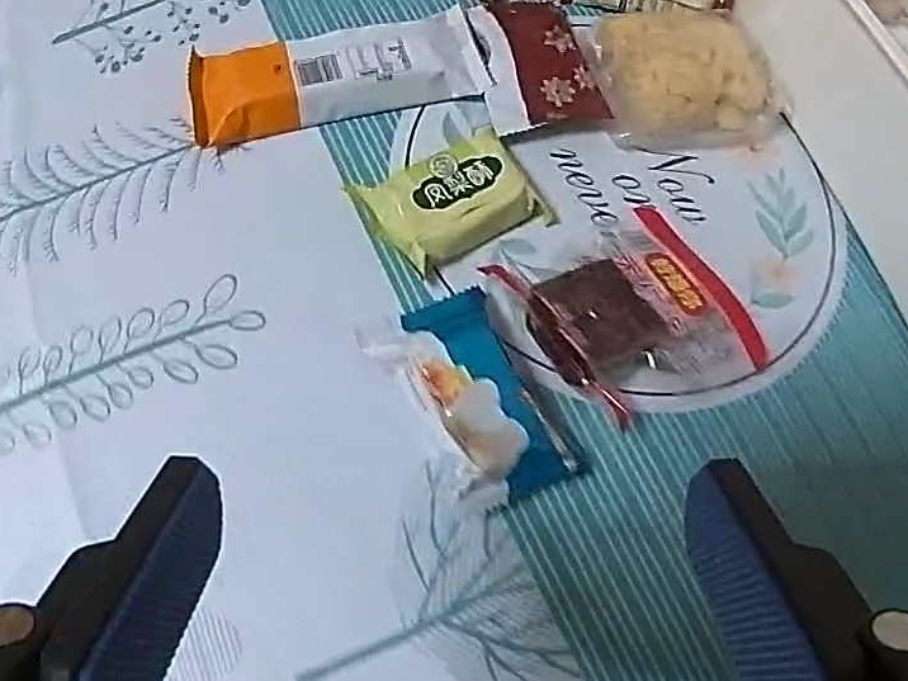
Suppose a light puff of air blows the orange-and-white bar at x=343, y=77 slightly toward the camera's left. Do the orange-and-white bar at x=343, y=77 and the pale crumbly cake at x=685, y=77 end up closer together or further apart? Further apart
If you rotated this photo by 180 degrees, would the orange-and-white bar at x=343, y=77 be the higher of the two, compared with the green packet at x=455, y=198? No
For someone standing behind the camera and looking the same way, is the pale crumbly cake at x=685, y=77 to their left or right? Right
Someone named the side of the blue packet at x=493, y=411 that the orange-and-white bar at x=343, y=77 is on and got it wrong. Which side did they name, right or left? Right
